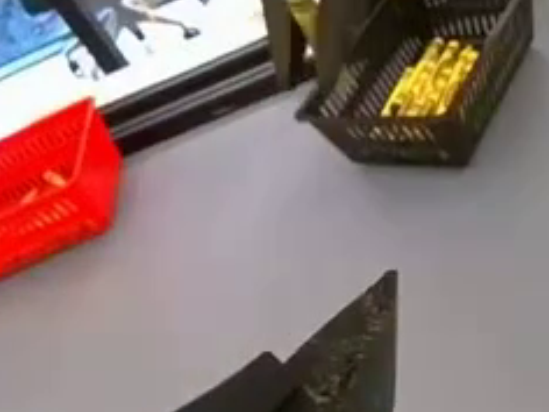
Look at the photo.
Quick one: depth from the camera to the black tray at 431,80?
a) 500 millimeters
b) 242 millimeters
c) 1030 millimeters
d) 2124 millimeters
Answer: a)
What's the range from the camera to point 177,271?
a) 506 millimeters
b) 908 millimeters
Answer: a)
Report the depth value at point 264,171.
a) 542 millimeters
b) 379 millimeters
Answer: a)
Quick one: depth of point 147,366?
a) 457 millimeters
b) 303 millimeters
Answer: a)
